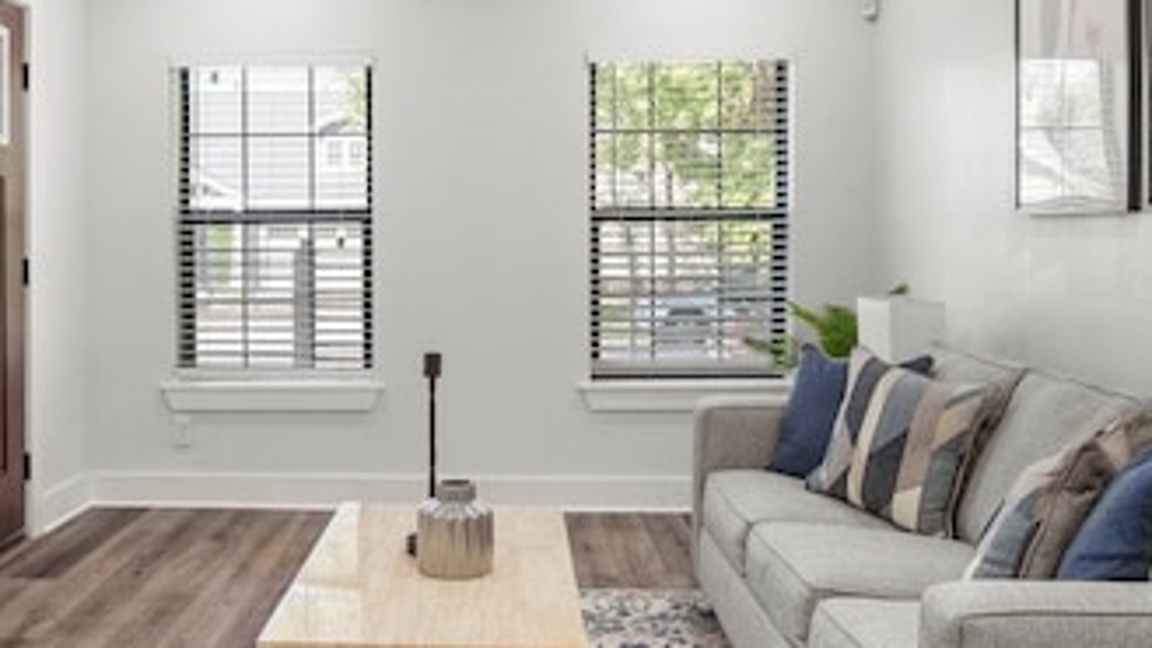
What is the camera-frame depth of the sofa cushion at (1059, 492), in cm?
209.2
